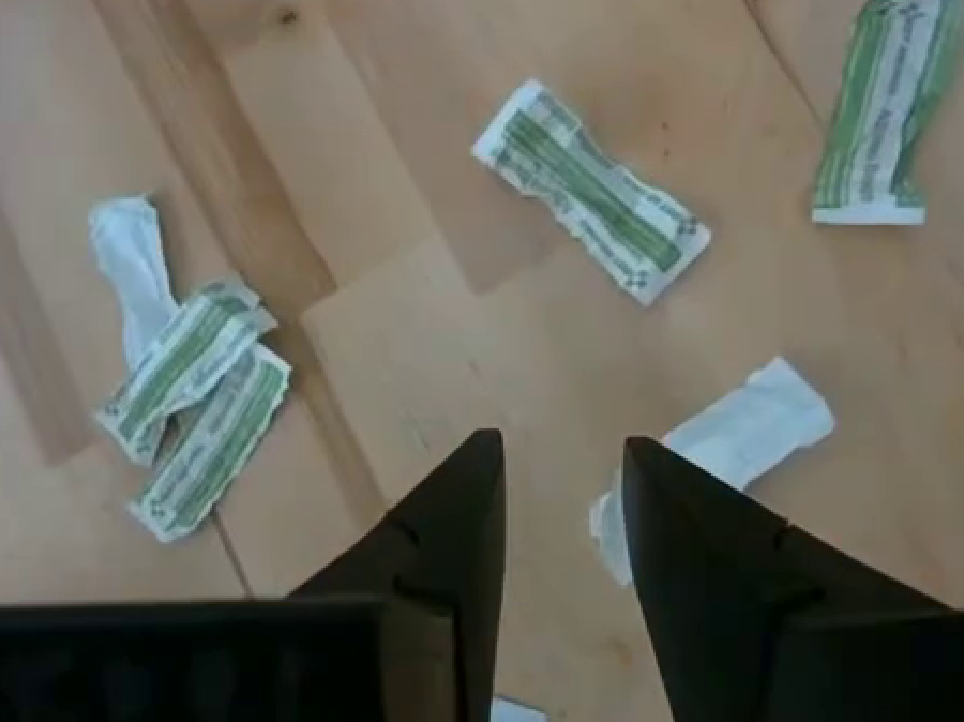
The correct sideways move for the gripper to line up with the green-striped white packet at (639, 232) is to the right.
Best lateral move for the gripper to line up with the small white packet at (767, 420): right.
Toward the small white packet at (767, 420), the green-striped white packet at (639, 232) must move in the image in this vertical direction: down.
